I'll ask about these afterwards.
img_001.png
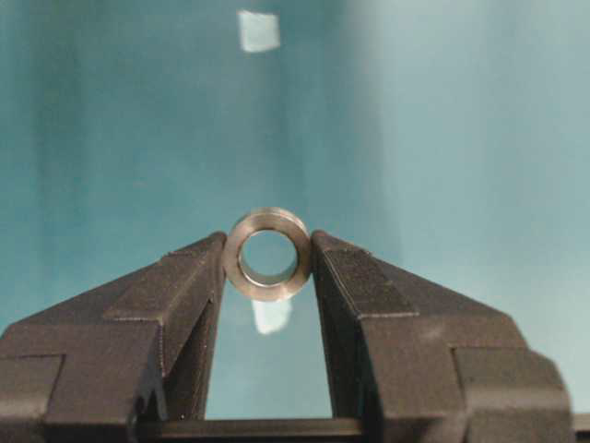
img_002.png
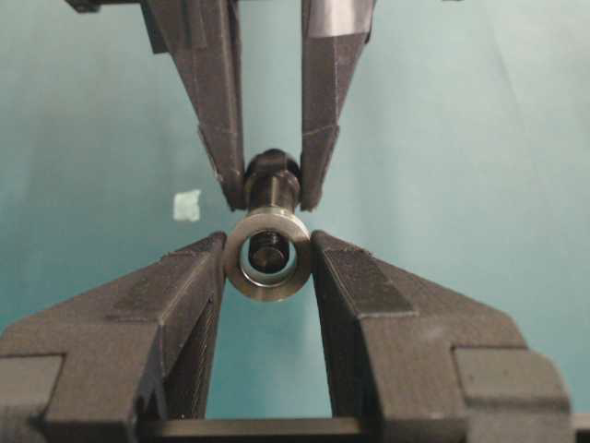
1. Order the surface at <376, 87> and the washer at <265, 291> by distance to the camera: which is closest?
The washer at <265, 291>
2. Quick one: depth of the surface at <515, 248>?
9.3 in
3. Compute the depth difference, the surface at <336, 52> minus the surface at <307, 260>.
-1.3 in
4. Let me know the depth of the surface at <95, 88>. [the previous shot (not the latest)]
8.1 in
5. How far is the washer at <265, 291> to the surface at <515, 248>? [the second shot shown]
5.0 in
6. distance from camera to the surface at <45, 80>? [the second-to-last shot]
8.1 in
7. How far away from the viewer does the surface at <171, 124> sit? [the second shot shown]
9.5 in
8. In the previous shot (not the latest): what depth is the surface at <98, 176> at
8.2 in
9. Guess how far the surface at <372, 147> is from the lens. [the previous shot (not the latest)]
8.1 in
